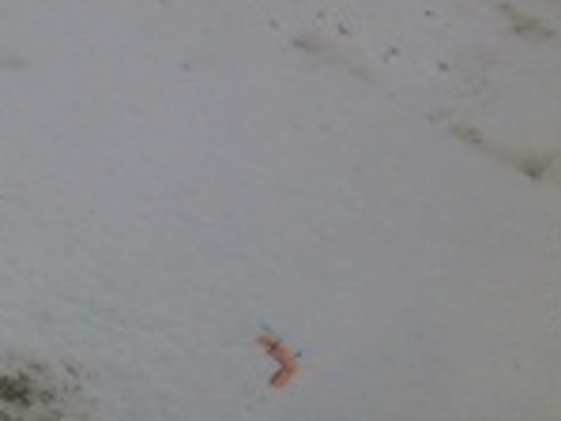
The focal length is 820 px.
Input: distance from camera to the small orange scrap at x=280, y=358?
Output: That's 6.3in.
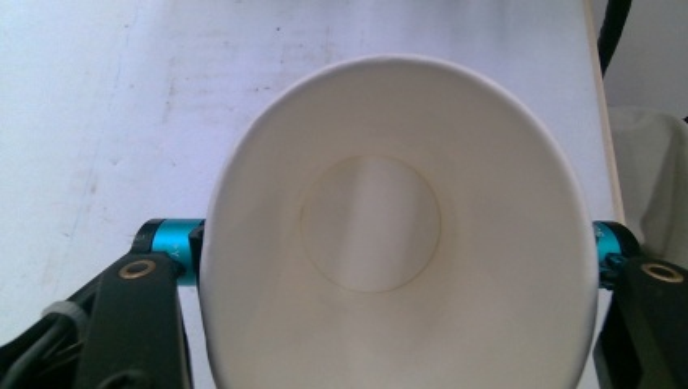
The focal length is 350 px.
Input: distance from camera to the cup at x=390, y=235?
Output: That's 4.6in.
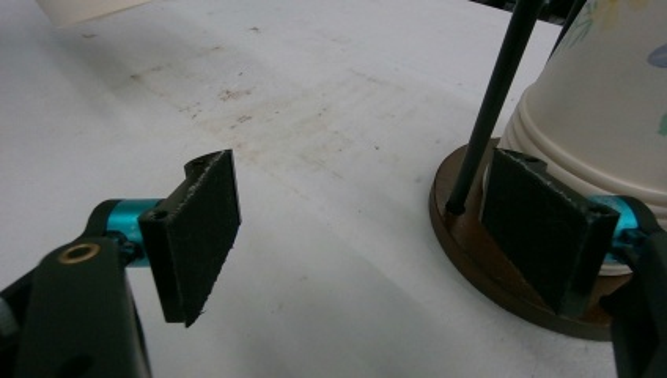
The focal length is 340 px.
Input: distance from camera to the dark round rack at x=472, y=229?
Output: That's 5.7in.
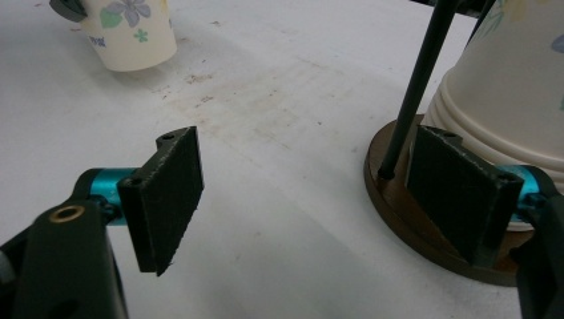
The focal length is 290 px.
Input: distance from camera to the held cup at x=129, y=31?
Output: That's 7.4in.
